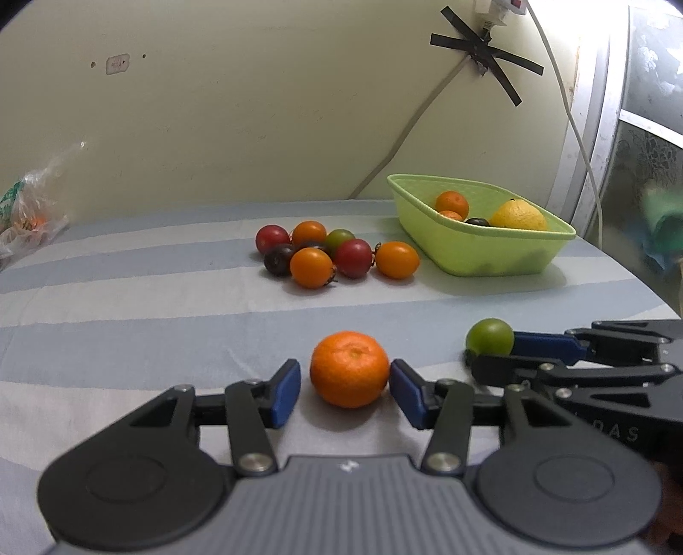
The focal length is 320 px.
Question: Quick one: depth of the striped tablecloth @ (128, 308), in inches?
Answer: About 8.1 in

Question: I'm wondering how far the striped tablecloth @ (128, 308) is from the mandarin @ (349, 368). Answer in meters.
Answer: About 0.188 m

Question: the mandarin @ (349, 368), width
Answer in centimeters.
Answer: About 3.6 cm

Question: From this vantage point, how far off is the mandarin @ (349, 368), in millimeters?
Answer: About 132 mm

